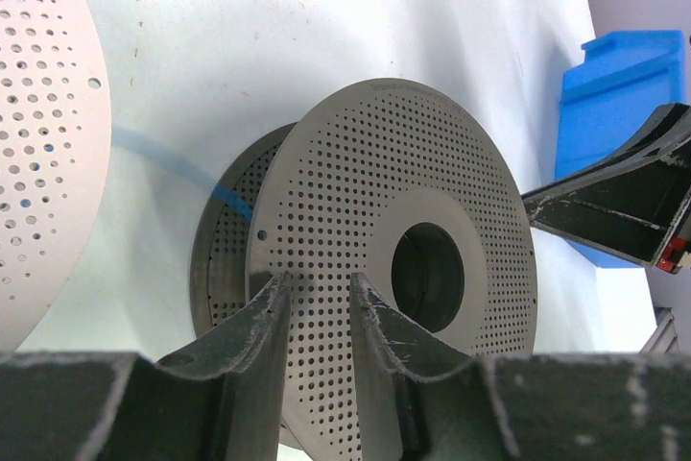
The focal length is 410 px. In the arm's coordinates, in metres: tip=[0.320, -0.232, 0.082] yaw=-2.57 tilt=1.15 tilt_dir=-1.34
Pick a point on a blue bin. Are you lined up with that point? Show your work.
Blue bin: at (627, 79)
Spot straight below the gripper: (302, 284)
Error right in the image ≈ 0.388 m
Error up in the image ≈ 0.211 m
Image right, in the arm's axes = (cos(yaw), sin(yaw)) = (cos(-2.57), sin(-2.57)) = (-0.841, -0.541)
Image up, in the arm's axes = (-sin(yaw), cos(yaw)) = (0.541, -0.841)
Move = error right × image right + error up × image up = 0.388 × (-0.841, -0.541) + 0.211 × (0.541, -0.841) = (-0.212, -0.387) m
Goal = tip + move = (0.320, -0.232) + (-0.212, -0.387) = (0.108, -0.619) m
Distance to move = √((-0.212)² + (-0.387)²) = 0.441 m
Lined up (within 0.02 m)? 0.441 ≥ 0.02, so no
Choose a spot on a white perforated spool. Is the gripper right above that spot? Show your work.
White perforated spool: at (13, 108)
Spot straight below the gripper: (302, 284)
Error right in the image ≈ -0.093 m
Error up in the image ≈ 0.046 m
Image right, in the arm's axes = (cos(yaw), sin(yaw)) = (cos(-2.57), sin(-2.57)) = (-0.841, -0.541)
Image up, in the arm's axes = (-sin(yaw), cos(yaw)) = (0.541, -0.841)
Move = error right × image right + error up × image up = -0.093 × (-0.841, -0.541) + 0.046 × (0.541, -0.841) = (0.103, 0.012) m
Goal = tip + move = (0.320, -0.232) + (0.103, 0.012) = (0.423, -0.220) m
Distance to move = √(0.103² + 0.012²) = 0.104 m
Lined up (within 0.02 m)? 0.104 ≥ 0.02, so no
